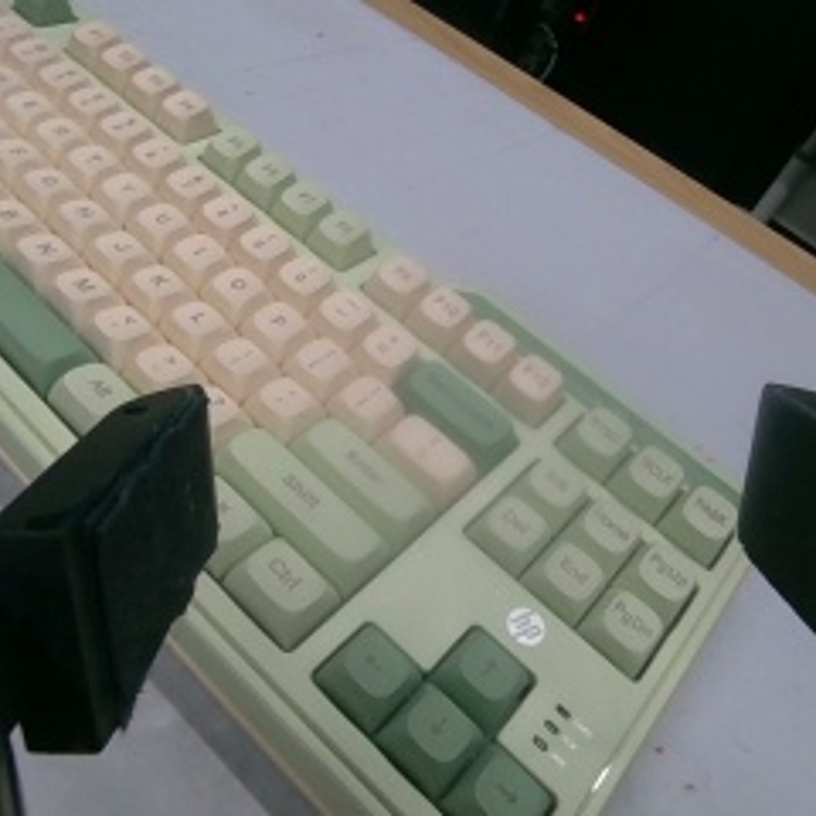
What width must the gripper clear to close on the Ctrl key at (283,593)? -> 2.2 cm
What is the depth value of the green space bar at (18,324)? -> 19.9 cm
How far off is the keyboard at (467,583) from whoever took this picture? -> 19.0 cm
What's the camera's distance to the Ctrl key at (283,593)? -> 16.9 cm
